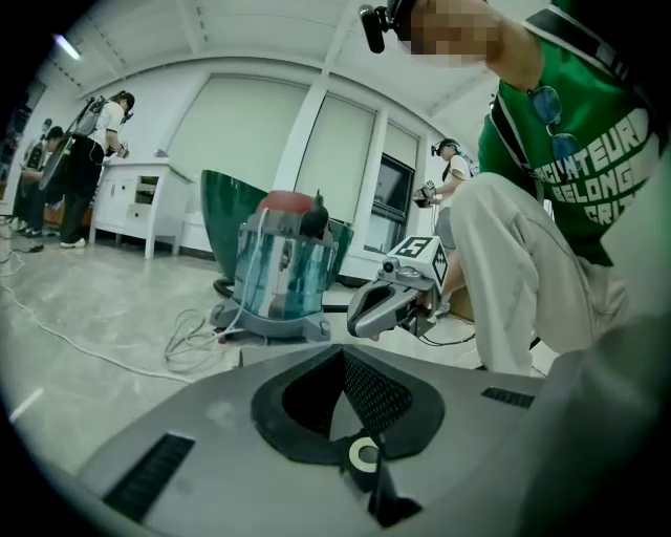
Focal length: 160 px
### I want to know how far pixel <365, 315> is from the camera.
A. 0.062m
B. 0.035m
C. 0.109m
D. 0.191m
D

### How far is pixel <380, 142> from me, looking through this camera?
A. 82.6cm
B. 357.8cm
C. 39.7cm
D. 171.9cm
D

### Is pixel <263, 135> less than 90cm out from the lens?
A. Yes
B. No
B

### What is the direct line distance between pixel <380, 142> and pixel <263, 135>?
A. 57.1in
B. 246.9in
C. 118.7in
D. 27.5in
A

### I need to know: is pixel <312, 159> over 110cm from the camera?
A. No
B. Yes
B

